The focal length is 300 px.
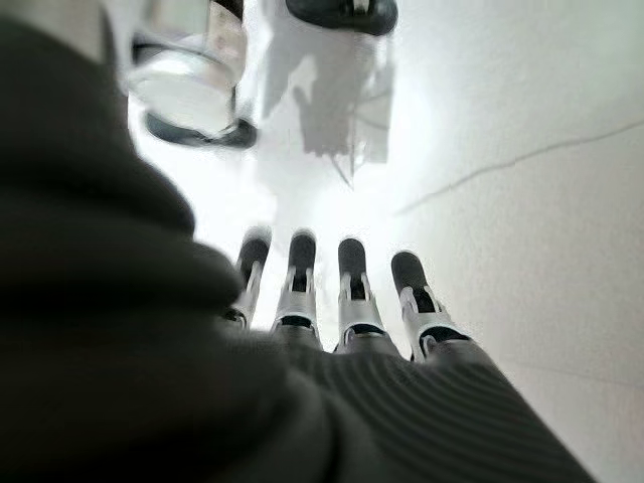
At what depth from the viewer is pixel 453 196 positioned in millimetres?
534

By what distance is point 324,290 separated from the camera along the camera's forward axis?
1.961ft

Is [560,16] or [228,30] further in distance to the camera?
[560,16]

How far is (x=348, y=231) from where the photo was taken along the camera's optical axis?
0.573 metres

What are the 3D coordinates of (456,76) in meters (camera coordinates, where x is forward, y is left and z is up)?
(0.503, -0.270, 0.283)

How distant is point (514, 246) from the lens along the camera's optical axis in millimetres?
528

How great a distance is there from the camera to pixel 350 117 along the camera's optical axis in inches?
21.24

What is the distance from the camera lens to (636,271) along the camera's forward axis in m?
0.502

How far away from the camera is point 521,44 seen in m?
0.479

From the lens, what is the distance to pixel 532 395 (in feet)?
1.829

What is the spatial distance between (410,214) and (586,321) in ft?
1.200

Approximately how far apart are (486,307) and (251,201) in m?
0.487

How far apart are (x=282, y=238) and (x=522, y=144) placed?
1.471 feet

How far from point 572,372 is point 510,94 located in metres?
0.513

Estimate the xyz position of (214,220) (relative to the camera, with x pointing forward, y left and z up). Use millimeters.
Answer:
(604, 166, 47)

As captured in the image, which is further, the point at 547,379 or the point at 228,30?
the point at 547,379

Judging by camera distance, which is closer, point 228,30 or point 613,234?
point 228,30

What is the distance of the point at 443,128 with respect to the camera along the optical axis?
0.519 metres

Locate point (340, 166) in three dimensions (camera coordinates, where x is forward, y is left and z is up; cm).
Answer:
(55.5, -8.2, 14.5)

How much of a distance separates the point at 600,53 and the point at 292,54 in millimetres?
501

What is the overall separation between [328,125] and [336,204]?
0.145 m
